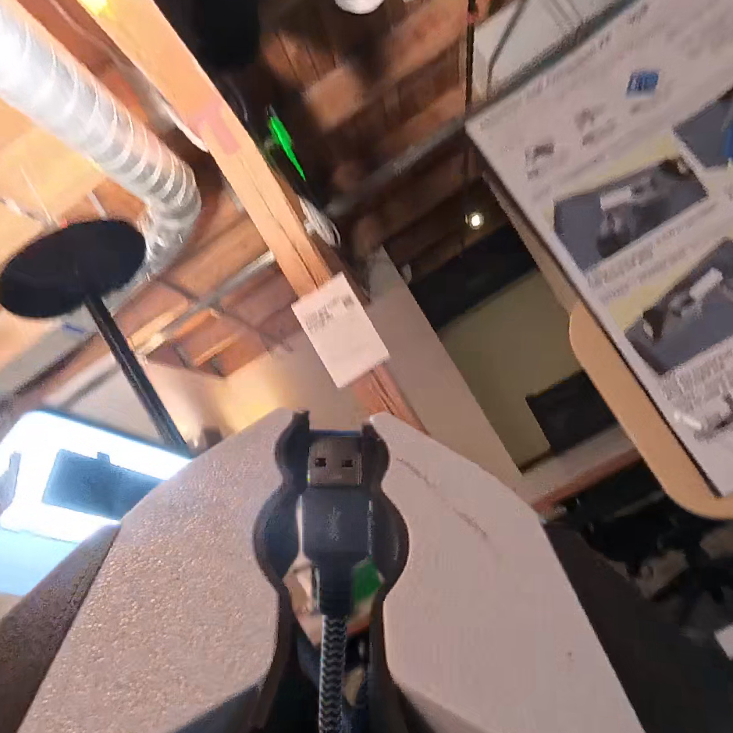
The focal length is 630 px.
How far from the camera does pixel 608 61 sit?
0.665 metres

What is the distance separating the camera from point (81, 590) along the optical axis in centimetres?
7.7

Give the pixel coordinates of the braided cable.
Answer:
[332,681]

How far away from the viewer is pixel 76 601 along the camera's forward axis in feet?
0.248

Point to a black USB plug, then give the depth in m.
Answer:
[334,494], 0.117 m

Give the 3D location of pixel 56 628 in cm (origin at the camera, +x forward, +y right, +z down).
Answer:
(7.1, -3.9, 3.3)

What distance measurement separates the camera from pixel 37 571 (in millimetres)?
676

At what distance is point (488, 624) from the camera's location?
74 mm

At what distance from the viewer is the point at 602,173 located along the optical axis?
0.631 meters

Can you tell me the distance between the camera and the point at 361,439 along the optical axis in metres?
0.123

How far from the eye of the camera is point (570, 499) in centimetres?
182.5
